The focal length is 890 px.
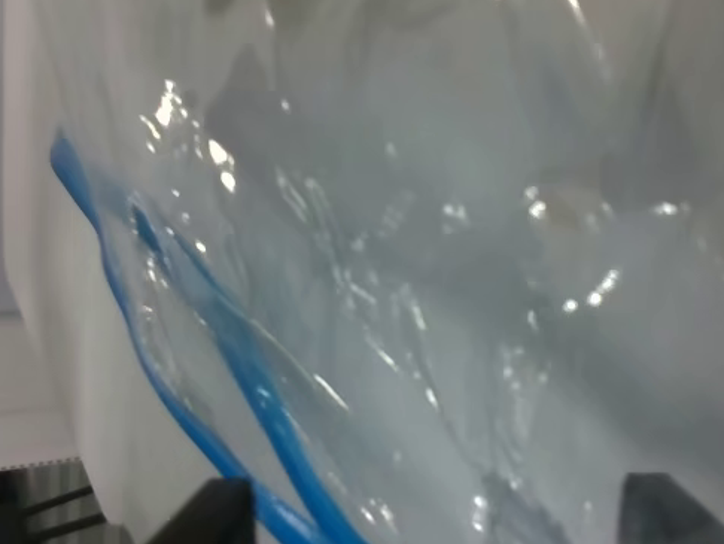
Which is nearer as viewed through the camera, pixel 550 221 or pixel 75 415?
pixel 550 221

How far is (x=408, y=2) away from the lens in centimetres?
20.9

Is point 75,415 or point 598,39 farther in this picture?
point 75,415

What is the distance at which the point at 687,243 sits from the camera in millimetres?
144

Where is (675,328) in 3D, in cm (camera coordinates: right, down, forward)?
(5.1, 0.9, 14.5)

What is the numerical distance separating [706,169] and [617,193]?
0.02 metres

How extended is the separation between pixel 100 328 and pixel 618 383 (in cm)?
37.3

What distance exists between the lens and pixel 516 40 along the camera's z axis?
180mm

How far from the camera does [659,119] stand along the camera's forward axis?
0.15 m

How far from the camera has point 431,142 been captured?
20.1 cm

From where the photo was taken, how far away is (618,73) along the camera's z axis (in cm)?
15.6

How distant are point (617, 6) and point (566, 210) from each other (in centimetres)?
3.6

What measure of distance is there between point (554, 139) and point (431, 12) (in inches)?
1.98

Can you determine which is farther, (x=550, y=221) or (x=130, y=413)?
(x=130, y=413)

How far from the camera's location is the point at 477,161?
7.41 inches

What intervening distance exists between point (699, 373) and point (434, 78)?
9.2 cm

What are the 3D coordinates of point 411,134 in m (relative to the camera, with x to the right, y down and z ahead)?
(0.011, -0.031, 0.206)

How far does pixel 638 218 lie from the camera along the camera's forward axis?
153 mm

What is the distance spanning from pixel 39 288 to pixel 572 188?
526mm

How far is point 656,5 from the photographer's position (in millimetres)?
149

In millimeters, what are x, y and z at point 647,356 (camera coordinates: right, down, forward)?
(48, 14, 149)
